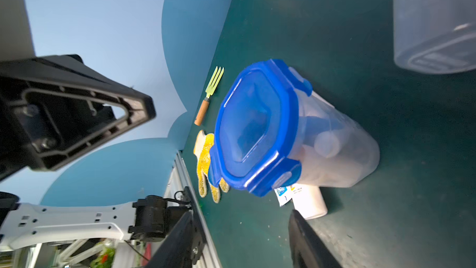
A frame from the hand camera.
<question>How should I move, left or right, to get my gripper in line with the blue lid?</question>
<answer>Right.</answer>
<question>How far does the hand have to reach forward to get level with the blue lid?</question>
<answer>4.4cm.</answer>
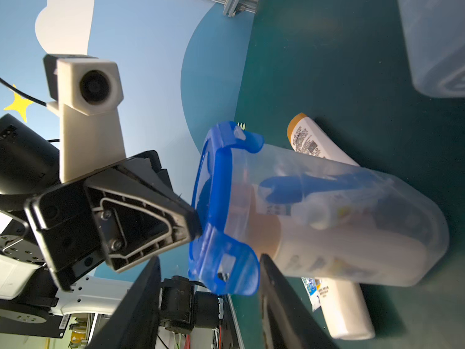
<question>How should I move, left or right, to get my gripper in line with the yellow cap?</question>
<answer>Right.</answer>
<question>How far does the hand have to reach forward to get level with the blue lid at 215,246?</question>
<answer>0.8cm.</answer>
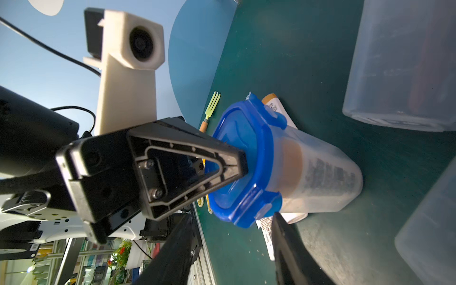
<question>How far does the hand have to reach forward to get level with the blue lid?</question>
<answer>0.9cm.</answer>
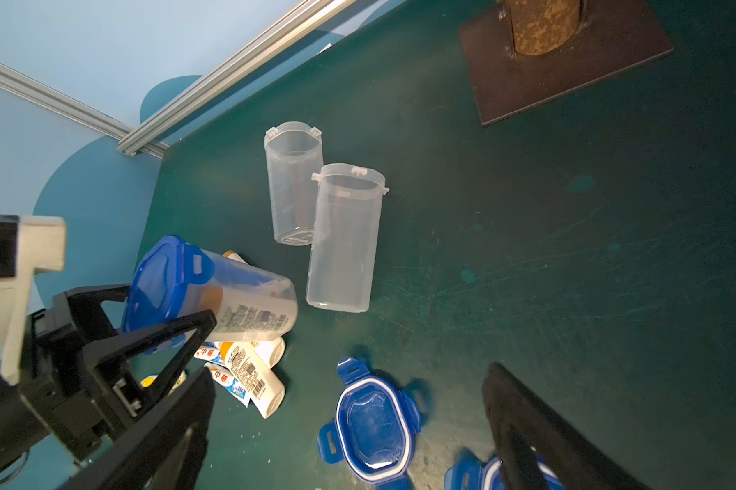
<question>How far does the hand have to reach forward to get level with the blue lid at 367,437?</question>
<answer>9.9cm.</answer>
